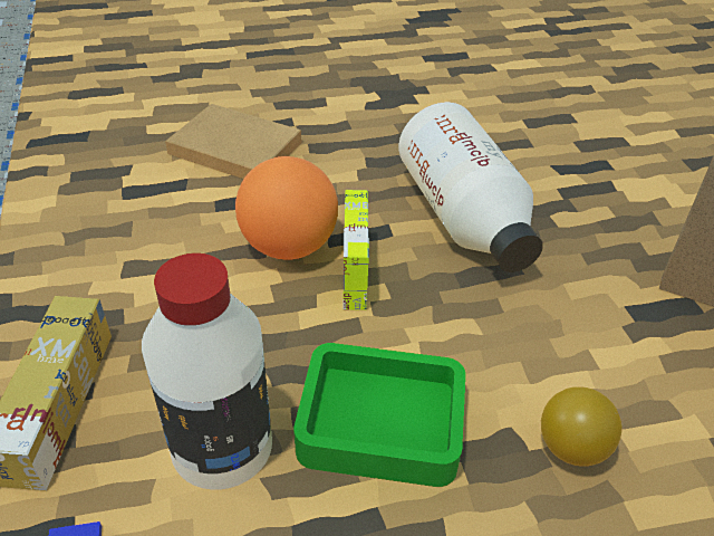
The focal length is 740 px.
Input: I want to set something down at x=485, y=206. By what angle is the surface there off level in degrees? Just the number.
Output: 46
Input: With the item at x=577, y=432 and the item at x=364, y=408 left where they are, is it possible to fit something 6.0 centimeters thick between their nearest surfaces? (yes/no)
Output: No
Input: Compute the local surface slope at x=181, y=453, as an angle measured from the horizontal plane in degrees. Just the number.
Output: 90
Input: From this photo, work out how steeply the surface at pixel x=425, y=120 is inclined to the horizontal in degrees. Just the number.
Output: 32
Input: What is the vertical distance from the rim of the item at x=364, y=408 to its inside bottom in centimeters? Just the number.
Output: 1.5
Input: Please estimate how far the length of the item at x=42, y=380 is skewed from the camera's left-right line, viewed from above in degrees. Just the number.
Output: 86
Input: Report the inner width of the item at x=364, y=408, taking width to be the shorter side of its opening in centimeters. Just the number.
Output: 5.5
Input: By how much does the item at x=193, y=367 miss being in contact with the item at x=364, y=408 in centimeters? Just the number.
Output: 1.3
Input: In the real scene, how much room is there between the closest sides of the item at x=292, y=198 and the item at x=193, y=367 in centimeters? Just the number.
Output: 9.9
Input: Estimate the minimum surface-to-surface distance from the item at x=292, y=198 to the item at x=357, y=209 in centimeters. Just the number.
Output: 0.4
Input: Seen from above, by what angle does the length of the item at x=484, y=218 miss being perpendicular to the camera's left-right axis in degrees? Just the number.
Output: 20
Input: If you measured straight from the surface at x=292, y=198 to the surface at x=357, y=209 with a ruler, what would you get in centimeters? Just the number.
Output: 4.2
